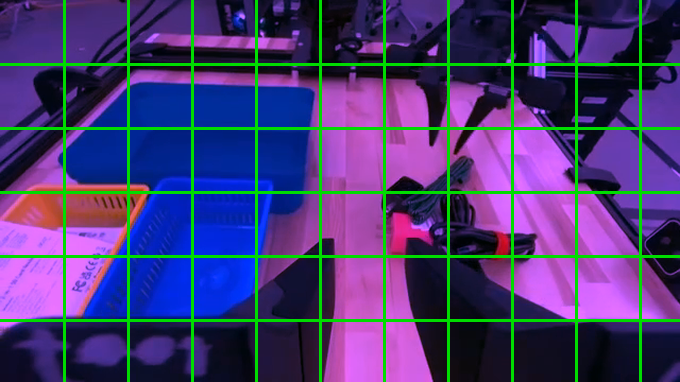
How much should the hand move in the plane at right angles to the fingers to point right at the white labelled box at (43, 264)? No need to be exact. 25 centimeters to the left; 9 centimeters down
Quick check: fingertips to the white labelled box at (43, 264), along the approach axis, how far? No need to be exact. about 14 centimeters
